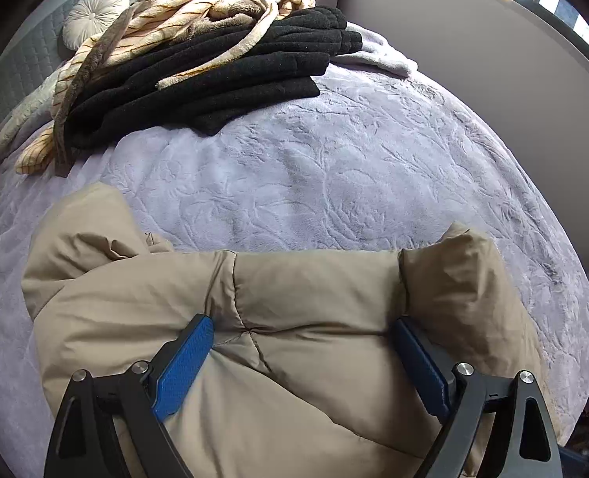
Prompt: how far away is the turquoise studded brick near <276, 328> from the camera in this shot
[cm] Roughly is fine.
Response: I can't tell, because I don't see any turquoise studded brick.

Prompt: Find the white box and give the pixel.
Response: I don't see the white box anywhere in the frame.

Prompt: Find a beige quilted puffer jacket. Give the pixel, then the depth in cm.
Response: <301, 337>, 11 cm

